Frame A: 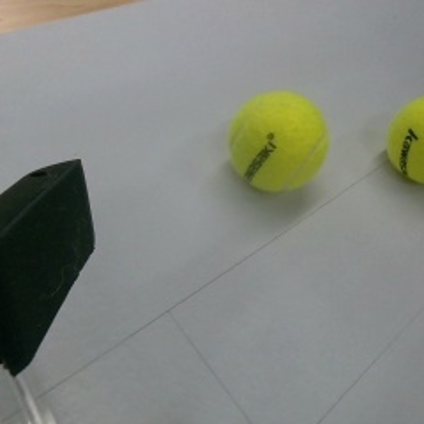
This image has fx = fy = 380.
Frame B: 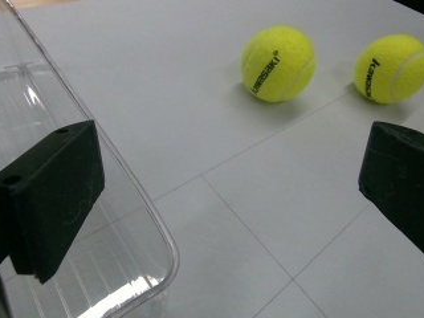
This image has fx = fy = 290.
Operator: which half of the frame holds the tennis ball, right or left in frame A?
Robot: right
